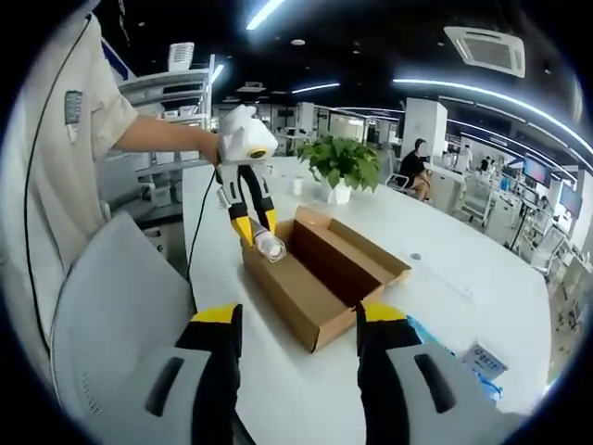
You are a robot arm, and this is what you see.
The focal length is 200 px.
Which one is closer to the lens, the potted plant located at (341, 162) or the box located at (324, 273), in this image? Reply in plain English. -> Between the potted plant located at (341, 162) and the box located at (324, 273), the lens is nearest to the box.
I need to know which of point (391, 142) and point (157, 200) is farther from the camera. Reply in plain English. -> Of point (391, 142) and point (157, 200), the one farther from the camera is point (391, 142).
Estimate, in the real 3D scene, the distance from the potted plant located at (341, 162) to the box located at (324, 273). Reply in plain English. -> The box located at (324, 273) lies at a distance from the potted plant located at (341, 162) of about 0.48 m.
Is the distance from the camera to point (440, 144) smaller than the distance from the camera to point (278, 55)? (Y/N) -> N.
